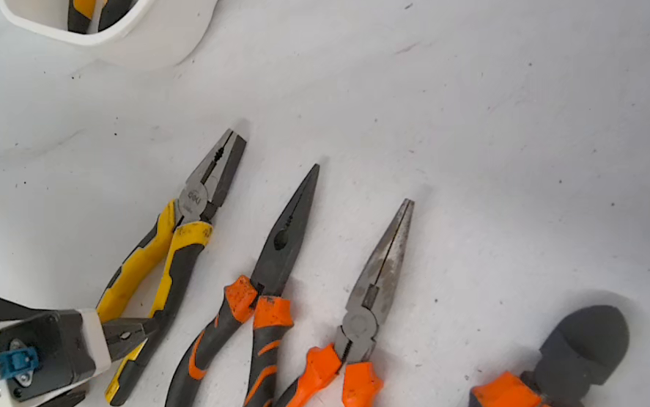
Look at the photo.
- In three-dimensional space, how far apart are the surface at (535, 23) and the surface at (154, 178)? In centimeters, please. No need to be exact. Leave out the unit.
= 22
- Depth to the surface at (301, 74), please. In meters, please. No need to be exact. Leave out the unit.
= 0.30
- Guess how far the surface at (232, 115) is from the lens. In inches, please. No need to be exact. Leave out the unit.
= 12
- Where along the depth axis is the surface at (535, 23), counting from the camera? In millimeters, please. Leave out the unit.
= 268
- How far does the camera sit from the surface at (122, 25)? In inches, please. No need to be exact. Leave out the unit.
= 11
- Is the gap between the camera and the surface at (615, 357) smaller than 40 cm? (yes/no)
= Yes.
